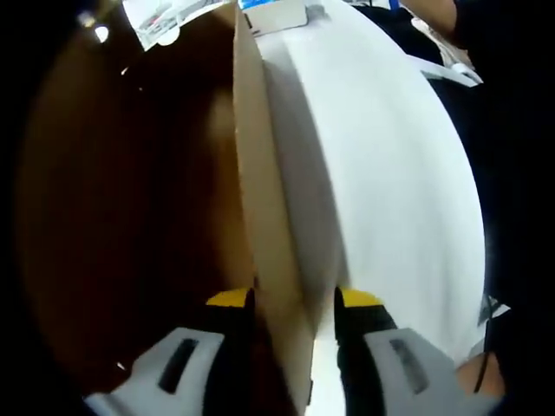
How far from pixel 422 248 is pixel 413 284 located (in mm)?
30

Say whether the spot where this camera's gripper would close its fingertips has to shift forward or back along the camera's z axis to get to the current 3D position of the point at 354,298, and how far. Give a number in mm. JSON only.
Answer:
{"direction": "back", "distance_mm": 31}

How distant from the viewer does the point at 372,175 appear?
12.9cm

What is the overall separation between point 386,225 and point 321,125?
9.6 cm

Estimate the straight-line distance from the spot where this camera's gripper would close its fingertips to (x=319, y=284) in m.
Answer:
0.025

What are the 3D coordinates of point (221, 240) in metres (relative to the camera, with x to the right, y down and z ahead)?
(-0.056, 0.025, 0.141)

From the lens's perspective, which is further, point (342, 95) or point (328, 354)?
point (342, 95)

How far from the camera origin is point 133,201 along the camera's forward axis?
13.4cm

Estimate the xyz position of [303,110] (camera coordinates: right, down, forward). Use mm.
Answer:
(12, -88, 145)

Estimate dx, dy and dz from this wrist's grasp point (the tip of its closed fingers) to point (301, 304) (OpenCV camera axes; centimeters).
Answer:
(1.1, 1.6, -0.8)

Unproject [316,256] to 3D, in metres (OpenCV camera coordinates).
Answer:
(0.020, 0.034, 0.130)

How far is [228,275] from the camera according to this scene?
0.451 ft

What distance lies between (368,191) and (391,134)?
5.7cm

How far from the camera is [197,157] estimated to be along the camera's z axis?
0.153 metres

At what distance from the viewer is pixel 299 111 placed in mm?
145

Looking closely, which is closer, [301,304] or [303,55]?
[301,304]

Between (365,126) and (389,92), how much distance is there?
0.187ft

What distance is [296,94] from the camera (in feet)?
0.486

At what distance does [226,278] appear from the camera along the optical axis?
0.138 m

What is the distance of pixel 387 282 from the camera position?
11.8 centimetres

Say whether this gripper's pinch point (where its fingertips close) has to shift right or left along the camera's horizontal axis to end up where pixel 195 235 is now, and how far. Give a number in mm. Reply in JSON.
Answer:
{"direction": "left", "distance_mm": 81}

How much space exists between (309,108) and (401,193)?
106mm

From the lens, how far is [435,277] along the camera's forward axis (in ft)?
0.358

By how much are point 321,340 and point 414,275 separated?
0.300 ft
